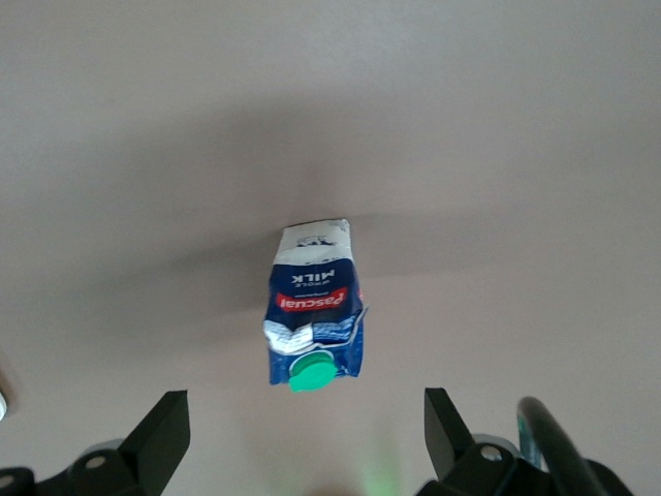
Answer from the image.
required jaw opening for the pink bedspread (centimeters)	not in the image
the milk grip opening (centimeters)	7.1
